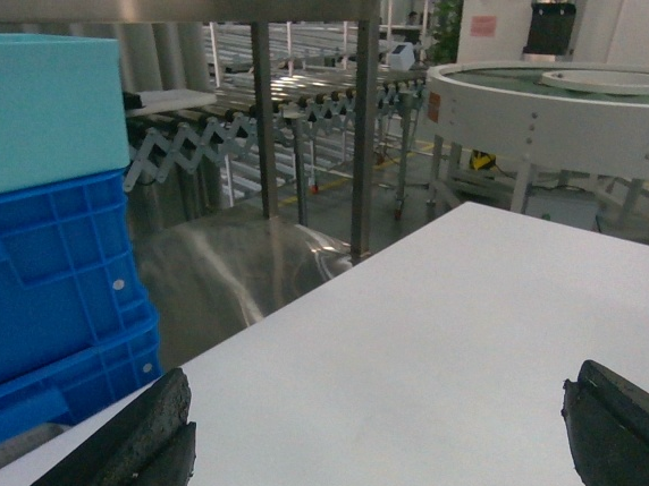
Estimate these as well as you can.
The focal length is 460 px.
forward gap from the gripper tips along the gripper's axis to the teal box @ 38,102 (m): 0.285
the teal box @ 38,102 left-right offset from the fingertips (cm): left: 23.4
